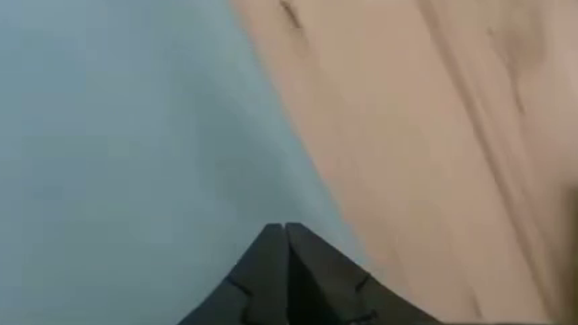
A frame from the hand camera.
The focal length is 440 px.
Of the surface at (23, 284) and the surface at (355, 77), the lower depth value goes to the surface at (23, 284).
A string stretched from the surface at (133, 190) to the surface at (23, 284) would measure 3.8 cm.
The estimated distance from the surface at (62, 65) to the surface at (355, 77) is 9.7 cm.
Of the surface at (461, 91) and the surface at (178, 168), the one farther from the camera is the surface at (461, 91).
